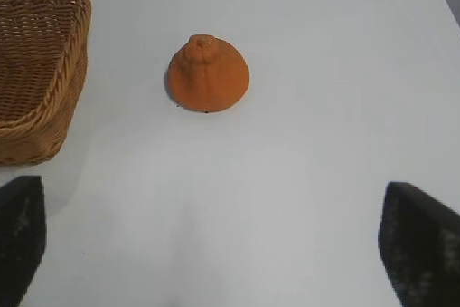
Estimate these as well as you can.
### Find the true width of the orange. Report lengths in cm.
Looks like 9.3 centimeters.

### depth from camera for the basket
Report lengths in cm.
About 57.3 centimeters from the camera.

